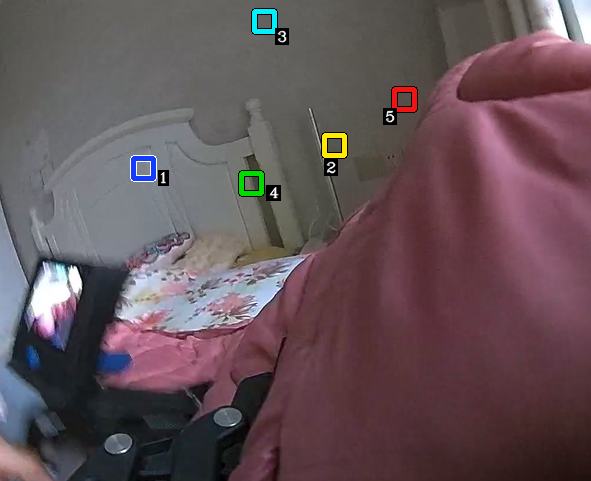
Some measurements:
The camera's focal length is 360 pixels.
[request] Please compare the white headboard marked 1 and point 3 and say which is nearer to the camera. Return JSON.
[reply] {"value": "point 3"}
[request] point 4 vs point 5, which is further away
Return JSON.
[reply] {"value": "point 4"}
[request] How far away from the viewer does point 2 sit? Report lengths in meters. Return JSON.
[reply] {"value_m": 1.26}
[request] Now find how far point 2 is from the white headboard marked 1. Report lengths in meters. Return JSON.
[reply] {"value_m": 0.82}
